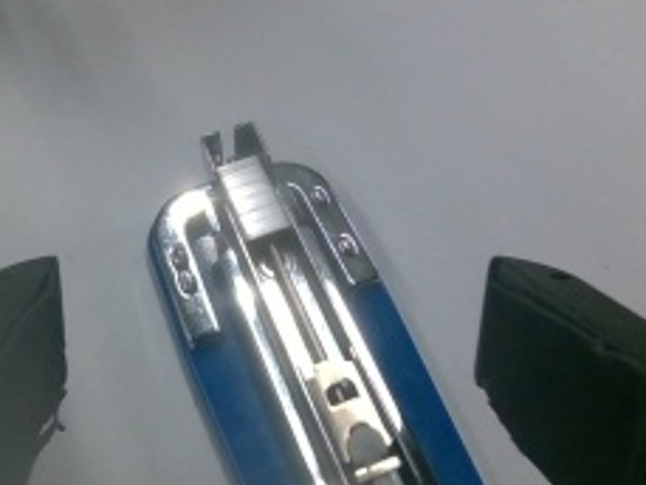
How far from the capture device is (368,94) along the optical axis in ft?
0.728

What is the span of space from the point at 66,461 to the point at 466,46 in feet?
0.638

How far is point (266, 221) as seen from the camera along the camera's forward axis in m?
0.150

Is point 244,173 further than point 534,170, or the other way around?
point 534,170

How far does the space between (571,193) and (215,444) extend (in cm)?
13.0

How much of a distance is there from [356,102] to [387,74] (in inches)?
0.71

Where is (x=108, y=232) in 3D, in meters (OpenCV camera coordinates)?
(-0.067, -0.003, 0.184)

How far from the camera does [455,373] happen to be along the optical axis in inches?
6.56

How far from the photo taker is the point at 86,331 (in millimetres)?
166

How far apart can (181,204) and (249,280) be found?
3.9 cm

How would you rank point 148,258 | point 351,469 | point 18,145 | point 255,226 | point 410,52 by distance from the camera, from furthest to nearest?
point 410,52
point 18,145
point 148,258
point 255,226
point 351,469

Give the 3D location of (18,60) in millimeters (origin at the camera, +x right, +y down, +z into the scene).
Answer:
(-120, -72, 226)

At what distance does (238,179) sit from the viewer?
155 millimetres

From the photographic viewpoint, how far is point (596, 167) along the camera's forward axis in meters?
0.207

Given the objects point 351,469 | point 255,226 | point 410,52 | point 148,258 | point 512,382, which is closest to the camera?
point 512,382

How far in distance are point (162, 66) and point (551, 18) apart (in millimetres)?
146

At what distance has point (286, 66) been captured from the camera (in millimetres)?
228

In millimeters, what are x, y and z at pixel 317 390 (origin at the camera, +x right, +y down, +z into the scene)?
(-2, 32, 131)

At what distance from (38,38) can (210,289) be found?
5.82 inches

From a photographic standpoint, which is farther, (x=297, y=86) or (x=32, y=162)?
(x=297, y=86)

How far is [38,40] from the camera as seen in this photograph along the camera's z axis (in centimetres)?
23.2

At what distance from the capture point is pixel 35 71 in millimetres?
222

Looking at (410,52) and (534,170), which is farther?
(410,52)
